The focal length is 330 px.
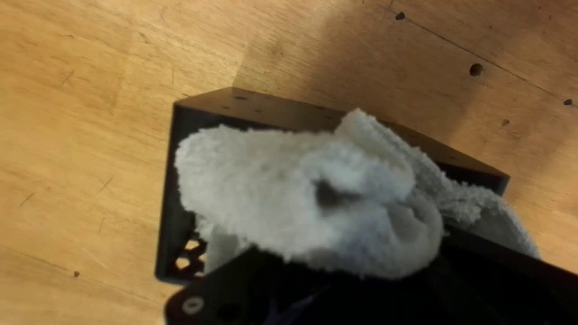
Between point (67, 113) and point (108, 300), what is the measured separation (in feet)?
0.56

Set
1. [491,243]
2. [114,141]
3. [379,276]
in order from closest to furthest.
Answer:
[379,276]
[491,243]
[114,141]

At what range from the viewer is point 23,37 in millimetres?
239

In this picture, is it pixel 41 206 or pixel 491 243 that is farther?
pixel 41 206

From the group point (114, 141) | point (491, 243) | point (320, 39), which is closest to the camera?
point (491, 243)

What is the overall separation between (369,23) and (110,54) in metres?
0.19

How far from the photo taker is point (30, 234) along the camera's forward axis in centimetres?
28.2

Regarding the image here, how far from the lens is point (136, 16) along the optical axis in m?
0.23

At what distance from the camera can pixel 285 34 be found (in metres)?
0.24

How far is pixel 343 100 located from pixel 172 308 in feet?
0.66

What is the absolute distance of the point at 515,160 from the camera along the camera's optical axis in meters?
0.27

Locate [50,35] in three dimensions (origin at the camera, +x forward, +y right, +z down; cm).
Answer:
(23.9, -17.2, -9.3)

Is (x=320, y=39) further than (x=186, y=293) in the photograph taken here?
Yes

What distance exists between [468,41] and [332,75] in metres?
0.10

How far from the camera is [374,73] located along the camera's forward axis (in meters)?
0.25

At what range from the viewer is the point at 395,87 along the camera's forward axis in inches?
9.81

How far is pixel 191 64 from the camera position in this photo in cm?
24.4

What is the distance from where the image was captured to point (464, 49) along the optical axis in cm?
24.2

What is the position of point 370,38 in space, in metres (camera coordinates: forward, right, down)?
(0.239, 0.058, -0.091)

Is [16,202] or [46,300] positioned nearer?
[16,202]

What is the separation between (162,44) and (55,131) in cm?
11.0

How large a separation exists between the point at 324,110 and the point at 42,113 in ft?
0.70

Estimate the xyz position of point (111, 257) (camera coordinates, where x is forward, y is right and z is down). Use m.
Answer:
(0.289, -0.156, 0.081)
